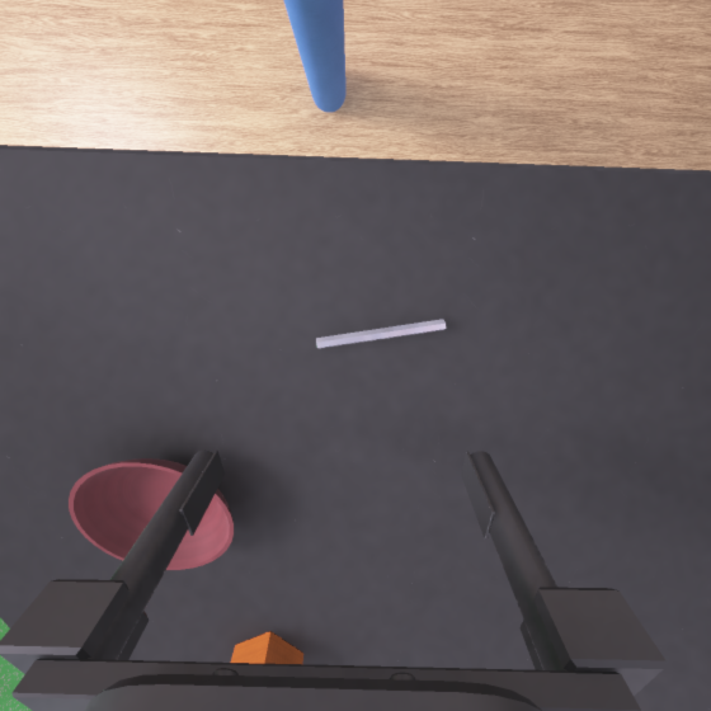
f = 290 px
Depth check: is pixel (x=64, y=94) in front of pixel (x=422, y=532) from the camera's point of view? (Y/N) N
Depth check: is the bowl located at (x=132, y=504) in front of pixel (x=306, y=165) from the camera's point of view? (Y/N) N
Depth check: is pixel (x=189, y=66) in front of pixel (x=241, y=646) from the camera's point of view? (Y/N) N
